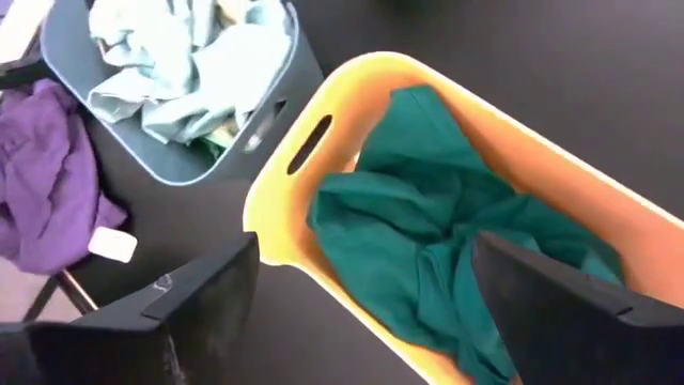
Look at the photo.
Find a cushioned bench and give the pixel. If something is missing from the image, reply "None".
None

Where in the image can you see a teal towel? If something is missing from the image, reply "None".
x=412, y=251

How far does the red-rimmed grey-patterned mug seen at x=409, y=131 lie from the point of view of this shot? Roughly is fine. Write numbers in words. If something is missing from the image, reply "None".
None

